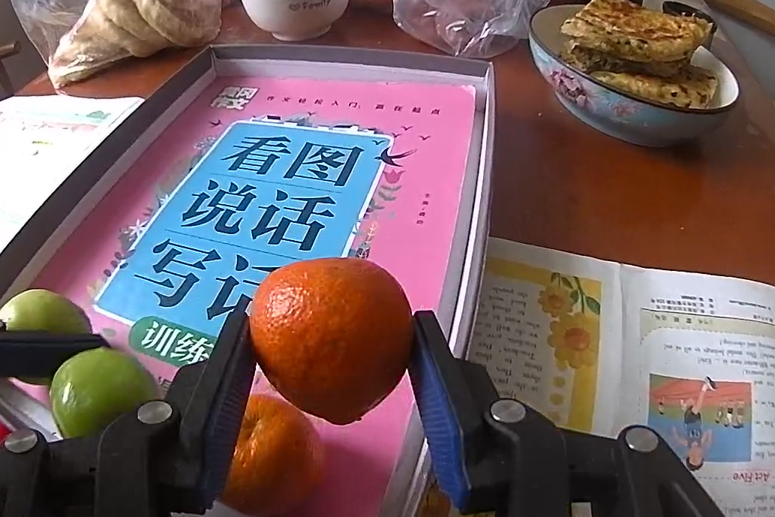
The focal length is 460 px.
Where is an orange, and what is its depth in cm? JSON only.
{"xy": [331, 331], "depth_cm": 10.0}
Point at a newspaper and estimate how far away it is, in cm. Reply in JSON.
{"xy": [628, 359], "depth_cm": 16.9}
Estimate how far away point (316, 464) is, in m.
0.127
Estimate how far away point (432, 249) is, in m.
0.217
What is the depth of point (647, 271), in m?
0.201
